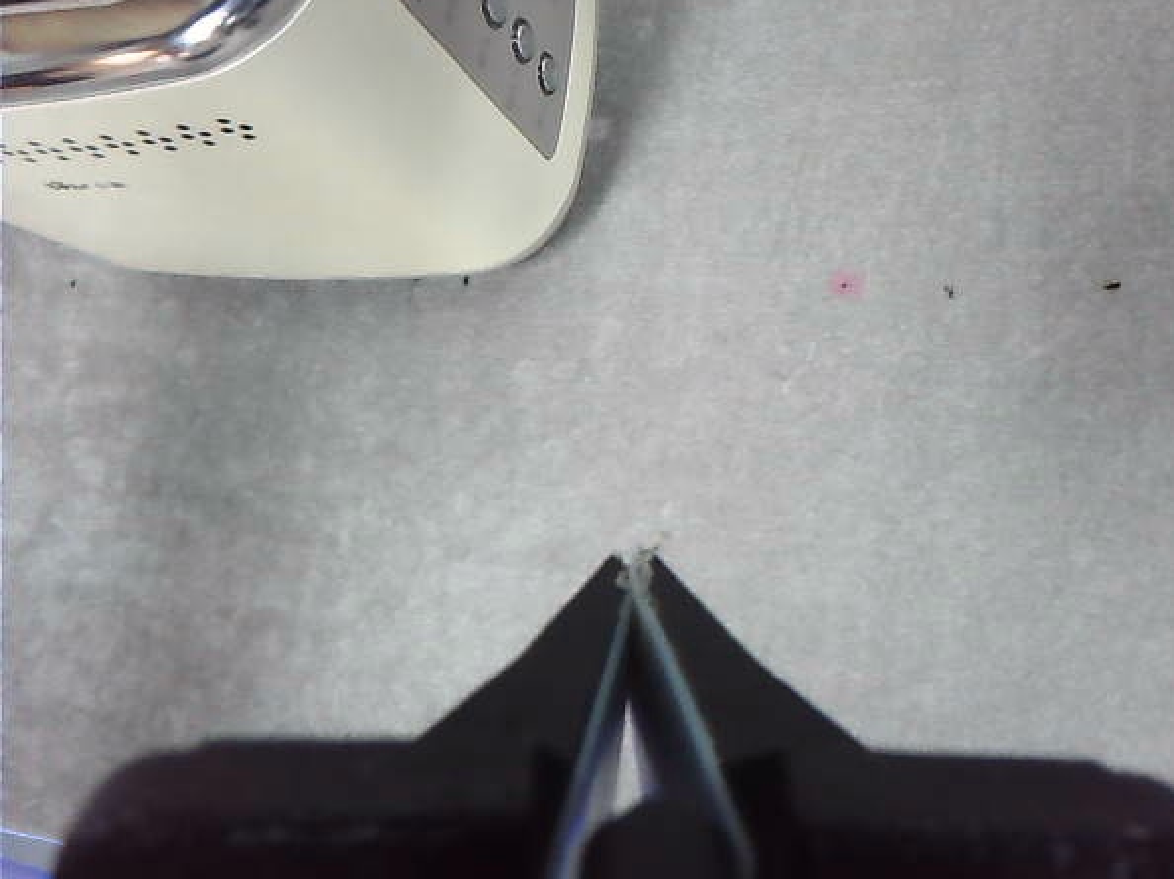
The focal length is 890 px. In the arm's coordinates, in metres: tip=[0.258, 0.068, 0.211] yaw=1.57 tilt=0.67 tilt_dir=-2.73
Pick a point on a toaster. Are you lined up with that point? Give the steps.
Toaster: pixel (234, 103)
Where the gripper would land if it went straight down: (812, 602)
Gap right in the image ~ -0.121 m
Gap up in the image ~ 0.120 m
Image right, in the arm's axes = (cos(yaw), sin(yaw)) = (cos(1.57), sin(1.57)) = (0.001, 1.000)
Image up, in the arm's axes = (-sin(yaw), cos(yaw)) = (-1.000, 0.001)
Move = gap right * image right + gap up * image up = -0.121 * (0.001, 1.000) + 0.120 * (-1.000, 0.001) = (-0.120, -0.121) m
New position = tip + move = (0.258, 0.068) + (-0.120, -0.121) = (0.138, -0.053) m
Distance to move = sqrt((-0.120)**2 + (-0.121)**2) = 0.170 m
Lined up (within 0.02 m)? 0.170 >= 0.02, so no
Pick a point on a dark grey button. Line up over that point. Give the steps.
Dark grey button: pixel (546, 70)
Where the gripper would land if it went straight down: (812, 602)
Gap right in the image ~ -0.077 m
Gap up in the image ~ 0.182 m
Image right, in the arm's axes = (cos(yaw), sin(yaw)) = (cos(1.57), sin(1.57)) = (0.001, 1.000)
Image up, in the arm's axes = (-sin(yaw), cos(yaw)) = (-1.000, 0.001)
Move = gap right * image right + gap up * image up = -0.077 * (0.001, 1.000) + 0.182 * (-1.000, 0.001) = (-0.182, -0.077) m
New position = tip + move = (0.258, 0.068) + (-0.182, -0.077) = (0.076, -0.009) m
Distance to move = sqrt((-0.182)**2 + (-0.077)**2) = 0.198 m
Already lined up (within 0.02 m)? 0.198 >= 0.02, so no
